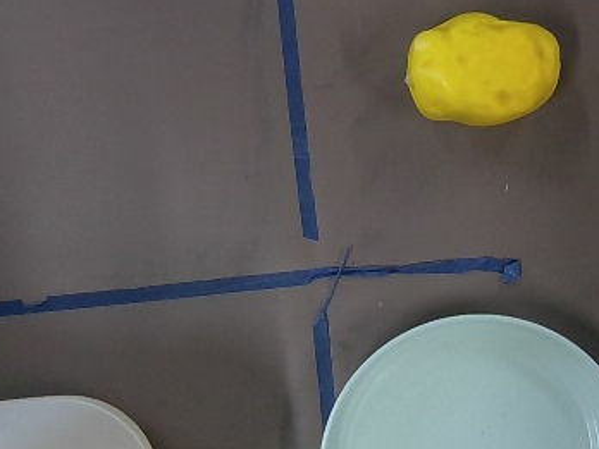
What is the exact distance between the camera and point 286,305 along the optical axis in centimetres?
52.3

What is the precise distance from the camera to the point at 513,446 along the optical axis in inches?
20.07

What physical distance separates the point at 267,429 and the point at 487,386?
14.7 centimetres

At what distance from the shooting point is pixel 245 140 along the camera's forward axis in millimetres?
518

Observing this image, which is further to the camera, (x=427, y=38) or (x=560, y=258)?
(x=560, y=258)

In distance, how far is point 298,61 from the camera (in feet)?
1.681

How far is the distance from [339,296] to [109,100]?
0.636 feet

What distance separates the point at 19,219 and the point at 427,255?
26.5 cm

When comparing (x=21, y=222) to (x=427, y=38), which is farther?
(x=21, y=222)

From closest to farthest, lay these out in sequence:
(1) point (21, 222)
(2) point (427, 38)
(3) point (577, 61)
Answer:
(2) point (427, 38) < (3) point (577, 61) < (1) point (21, 222)

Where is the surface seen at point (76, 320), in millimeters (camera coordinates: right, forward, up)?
(-145, 534, -63)

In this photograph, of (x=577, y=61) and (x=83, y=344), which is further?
(x=83, y=344)

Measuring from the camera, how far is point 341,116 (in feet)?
1.682

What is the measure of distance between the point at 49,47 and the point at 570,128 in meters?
0.336

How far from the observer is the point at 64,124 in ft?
1.727

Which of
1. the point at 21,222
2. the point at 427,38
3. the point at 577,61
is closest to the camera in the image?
the point at 427,38

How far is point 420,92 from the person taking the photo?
47.0 centimetres

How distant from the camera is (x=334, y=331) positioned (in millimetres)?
522

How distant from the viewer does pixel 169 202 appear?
52.5 centimetres

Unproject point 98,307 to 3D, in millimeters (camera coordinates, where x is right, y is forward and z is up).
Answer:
(-130, 532, -54)

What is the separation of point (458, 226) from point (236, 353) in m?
0.167

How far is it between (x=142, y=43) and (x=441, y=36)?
0.629 ft

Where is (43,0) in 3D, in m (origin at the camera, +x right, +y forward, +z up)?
(-0.161, 0.522, 0.142)
